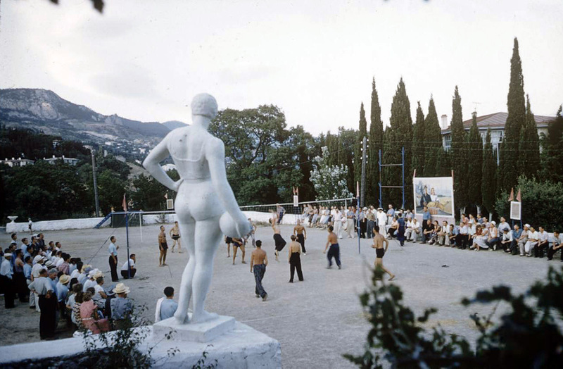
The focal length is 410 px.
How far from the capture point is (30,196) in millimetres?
35125

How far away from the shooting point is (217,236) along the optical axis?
412 cm

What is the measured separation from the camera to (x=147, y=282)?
40.1 ft

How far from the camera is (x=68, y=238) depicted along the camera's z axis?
86.9 ft

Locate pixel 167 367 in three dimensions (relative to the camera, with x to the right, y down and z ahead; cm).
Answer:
(-101, 163, 366)

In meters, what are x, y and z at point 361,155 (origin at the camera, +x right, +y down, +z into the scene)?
(7.09, -2.53, 36.50)

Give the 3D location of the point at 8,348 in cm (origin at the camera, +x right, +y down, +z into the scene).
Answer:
(-259, 156, 389)

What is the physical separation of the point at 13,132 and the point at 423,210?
158ft

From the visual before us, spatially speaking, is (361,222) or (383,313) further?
(361,222)

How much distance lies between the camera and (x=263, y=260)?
9.84 metres

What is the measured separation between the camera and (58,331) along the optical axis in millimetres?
8211

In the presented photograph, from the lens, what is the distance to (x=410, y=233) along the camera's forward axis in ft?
66.2

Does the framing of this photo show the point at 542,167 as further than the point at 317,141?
No

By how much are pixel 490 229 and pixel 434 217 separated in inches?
143

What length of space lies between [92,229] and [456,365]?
35.1 metres

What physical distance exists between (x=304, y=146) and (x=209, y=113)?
127 ft

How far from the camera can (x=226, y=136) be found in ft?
134

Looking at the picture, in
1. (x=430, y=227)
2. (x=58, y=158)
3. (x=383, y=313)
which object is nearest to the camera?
(x=383, y=313)

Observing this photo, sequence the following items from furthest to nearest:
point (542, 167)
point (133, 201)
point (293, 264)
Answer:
point (133, 201) > point (542, 167) > point (293, 264)

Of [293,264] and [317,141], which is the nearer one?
[293,264]

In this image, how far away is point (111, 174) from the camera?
50781 millimetres

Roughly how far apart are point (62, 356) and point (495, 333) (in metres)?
3.65

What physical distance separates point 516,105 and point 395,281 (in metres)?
23.2
